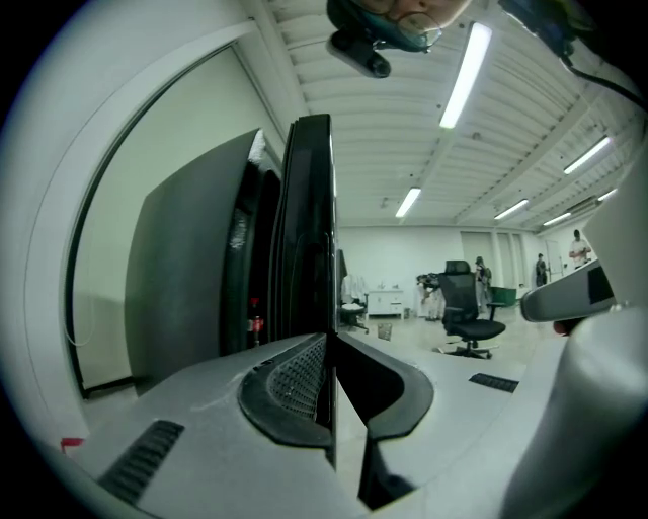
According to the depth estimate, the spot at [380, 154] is 2.31 metres from the camera.
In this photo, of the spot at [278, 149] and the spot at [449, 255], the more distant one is the spot at [449, 255].
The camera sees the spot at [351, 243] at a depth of 4.66 metres.
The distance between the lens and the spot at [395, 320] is 3.91 metres.
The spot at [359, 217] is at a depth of 4.75 metres.
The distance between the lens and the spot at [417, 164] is 2.42 metres.
